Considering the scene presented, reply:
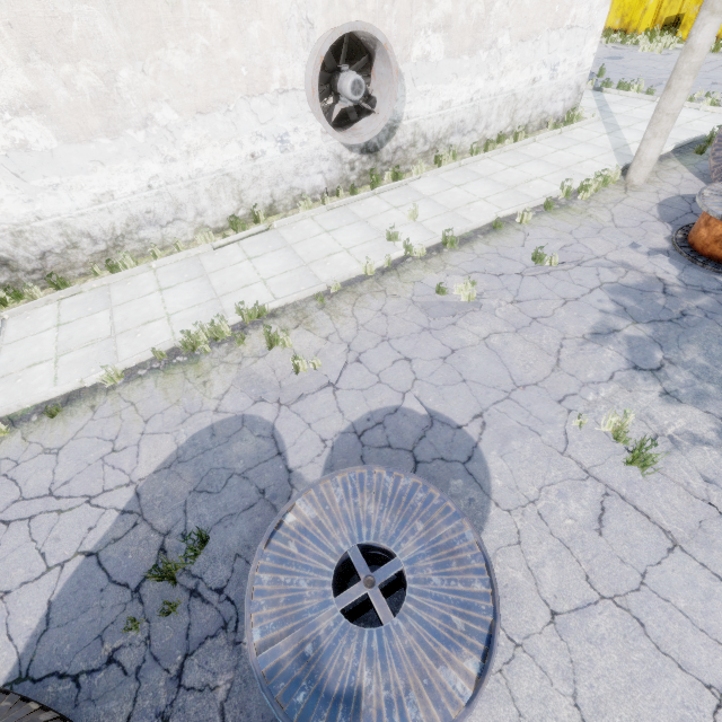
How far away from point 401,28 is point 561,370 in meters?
8.69

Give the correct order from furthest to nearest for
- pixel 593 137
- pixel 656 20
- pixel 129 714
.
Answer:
pixel 656 20 > pixel 593 137 > pixel 129 714

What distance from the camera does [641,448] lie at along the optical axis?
4266 millimetres

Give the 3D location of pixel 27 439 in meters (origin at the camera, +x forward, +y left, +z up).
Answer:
(5.41, 5.00, -1.18)

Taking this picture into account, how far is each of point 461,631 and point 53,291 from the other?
10.0 m

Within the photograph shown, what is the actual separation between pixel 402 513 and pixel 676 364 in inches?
193

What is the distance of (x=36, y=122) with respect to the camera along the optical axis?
652 cm

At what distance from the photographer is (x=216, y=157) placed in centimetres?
821

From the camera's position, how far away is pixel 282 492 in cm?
454

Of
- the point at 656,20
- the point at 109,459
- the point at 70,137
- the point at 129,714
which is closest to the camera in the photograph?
the point at 129,714

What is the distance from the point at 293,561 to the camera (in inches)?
126

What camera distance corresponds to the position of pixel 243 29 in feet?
23.3

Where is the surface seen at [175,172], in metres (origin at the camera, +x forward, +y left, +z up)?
(8.01, 4.12, 4.19)

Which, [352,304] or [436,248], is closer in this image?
[352,304]

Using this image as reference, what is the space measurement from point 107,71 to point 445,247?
7.15 m

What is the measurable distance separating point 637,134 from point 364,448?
44.7ft

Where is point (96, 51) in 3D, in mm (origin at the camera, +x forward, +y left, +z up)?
(6336, 4643, 5435)

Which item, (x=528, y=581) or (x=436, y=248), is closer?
(x=528, y=581)

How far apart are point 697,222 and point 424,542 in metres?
8.33

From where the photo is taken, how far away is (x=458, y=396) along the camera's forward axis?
5.28 meters

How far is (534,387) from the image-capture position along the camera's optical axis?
5.28m

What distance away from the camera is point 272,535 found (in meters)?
3.34

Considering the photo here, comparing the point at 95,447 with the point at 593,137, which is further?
the point at 593,137
